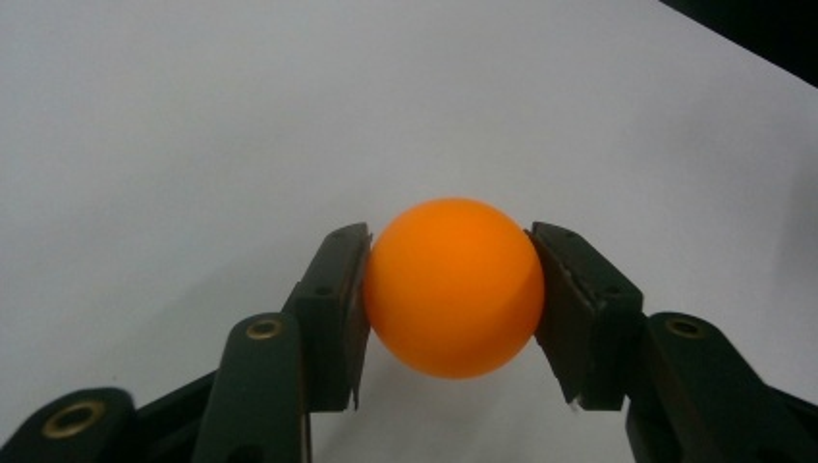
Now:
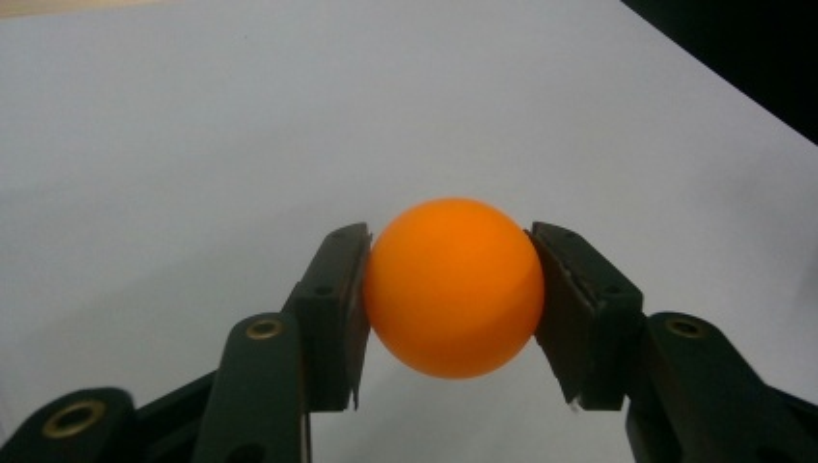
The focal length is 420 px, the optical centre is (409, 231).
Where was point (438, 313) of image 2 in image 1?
moved
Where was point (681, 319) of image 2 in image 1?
on the gripper
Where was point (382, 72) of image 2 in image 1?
[161, 49]
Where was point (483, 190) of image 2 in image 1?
[312, 203]
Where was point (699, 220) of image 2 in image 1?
[640, 188]
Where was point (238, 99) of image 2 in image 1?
out of view
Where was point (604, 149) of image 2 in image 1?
[503, 110]
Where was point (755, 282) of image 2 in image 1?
[722, 263]
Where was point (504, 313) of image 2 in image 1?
on the gripper
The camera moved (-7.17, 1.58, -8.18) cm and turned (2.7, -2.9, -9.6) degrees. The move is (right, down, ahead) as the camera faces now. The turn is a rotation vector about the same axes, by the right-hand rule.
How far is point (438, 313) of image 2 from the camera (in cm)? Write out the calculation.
In image 1: it moved, so can't triangulate
Depth ≈ 7.0 cm
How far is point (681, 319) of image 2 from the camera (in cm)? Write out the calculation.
In image 1: it moves with the camera, so can't triangulate
Depth ≈ 6.7 cm
